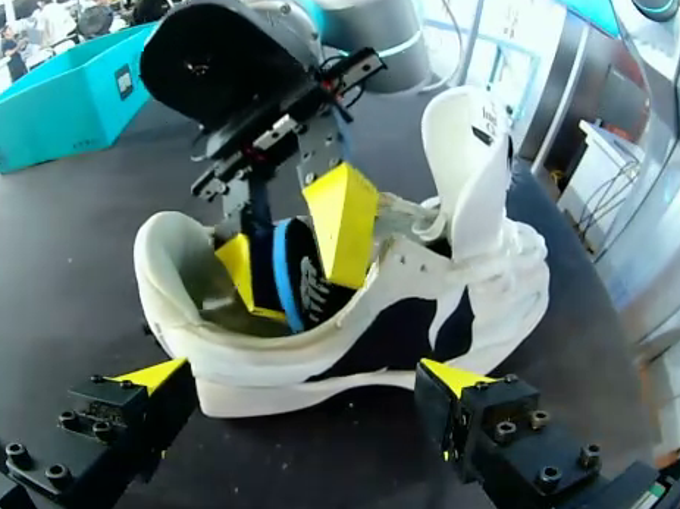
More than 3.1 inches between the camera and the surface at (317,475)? yes
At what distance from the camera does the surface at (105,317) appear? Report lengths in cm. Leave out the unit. 20
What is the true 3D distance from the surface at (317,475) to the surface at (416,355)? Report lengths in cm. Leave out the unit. 10
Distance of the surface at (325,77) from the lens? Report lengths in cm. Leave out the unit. 14
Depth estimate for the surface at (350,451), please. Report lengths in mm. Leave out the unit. 170
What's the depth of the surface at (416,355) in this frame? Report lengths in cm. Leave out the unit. 15
